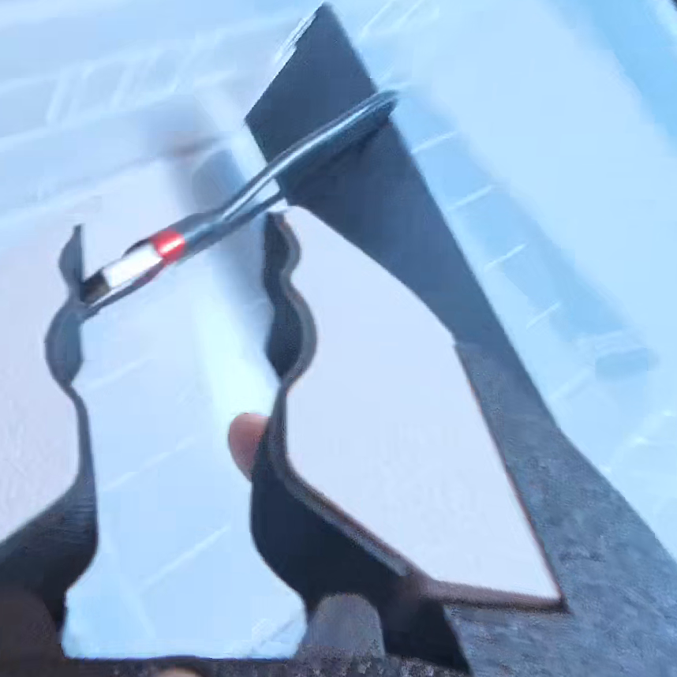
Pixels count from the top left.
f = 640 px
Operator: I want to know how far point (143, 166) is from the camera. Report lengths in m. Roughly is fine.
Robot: 0.25 m
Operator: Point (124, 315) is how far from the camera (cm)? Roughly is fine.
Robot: 23 cm
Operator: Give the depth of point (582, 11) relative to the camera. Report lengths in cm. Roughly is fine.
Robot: 29 cm
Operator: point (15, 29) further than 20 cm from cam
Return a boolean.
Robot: False
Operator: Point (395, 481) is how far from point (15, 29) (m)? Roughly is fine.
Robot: 0.13 m
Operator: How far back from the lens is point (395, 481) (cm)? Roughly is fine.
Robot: 8 cm
